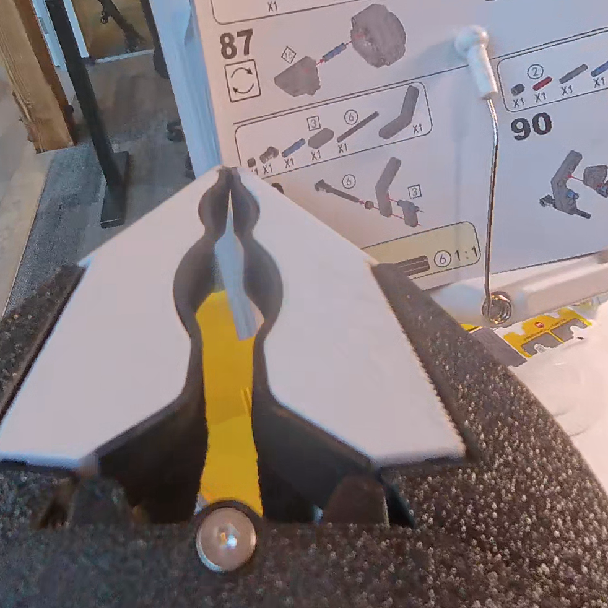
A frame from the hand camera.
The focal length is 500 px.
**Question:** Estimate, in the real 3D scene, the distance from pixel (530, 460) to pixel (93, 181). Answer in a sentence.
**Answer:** The 3D distance between pixel (530, 460) and pixel (93, 181) comes to 213.9 cm.

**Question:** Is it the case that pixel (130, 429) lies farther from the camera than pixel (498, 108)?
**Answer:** no

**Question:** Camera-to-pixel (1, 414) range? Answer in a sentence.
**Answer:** Pixel (1, 414) is at a depth of 6.7 cm.

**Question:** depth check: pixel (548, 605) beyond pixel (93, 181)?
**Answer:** no

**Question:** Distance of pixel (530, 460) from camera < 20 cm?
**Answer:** yes

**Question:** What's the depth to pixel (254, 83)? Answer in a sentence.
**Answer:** Along the camera's viewing axis, pixel (254, 83) is 14.6 cm out.

